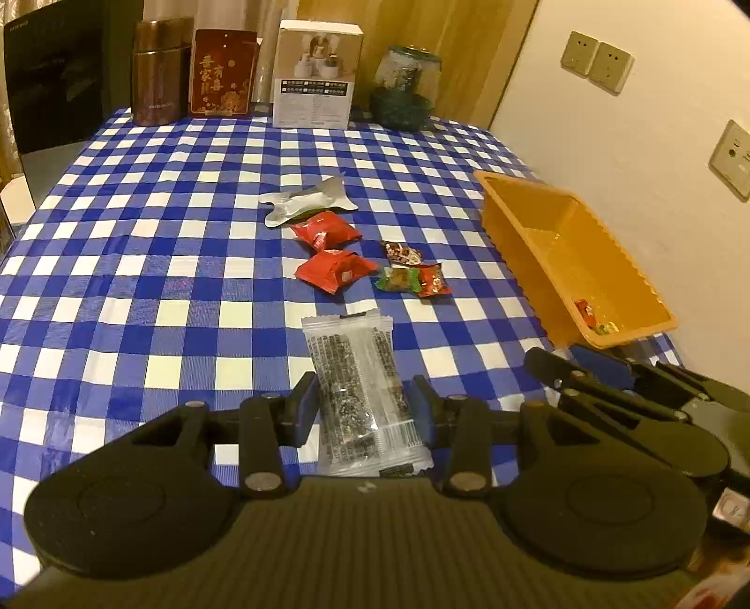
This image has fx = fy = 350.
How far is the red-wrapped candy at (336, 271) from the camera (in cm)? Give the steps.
True size ≈ 3.6 cm
Endpoints: (324, 250), (344, 284)
Apparent size = √((344 - 324)² + (284 - 250)²) = 39 px
Distance from the camera = focal length × true size / apparent size = 350 × 3.6 / 39 = 32.3 cm
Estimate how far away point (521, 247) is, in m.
0.34
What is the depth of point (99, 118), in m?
0.56
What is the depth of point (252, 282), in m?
0.30
